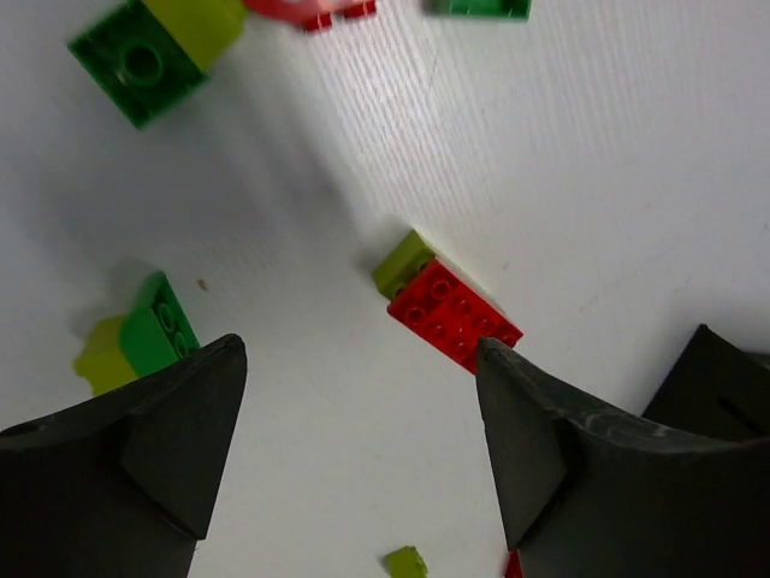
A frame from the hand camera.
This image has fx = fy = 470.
Would someone who claims the green-on-yellow lego at (x=205, y=27) lies right of the image centre be mistaken? yes
To have a horizontal scan of the image reach the red-on-lime brick at (x=437, y=306) before the green-on-yellow lego at (x=205, y=27), should it begin at the right or left edge? right
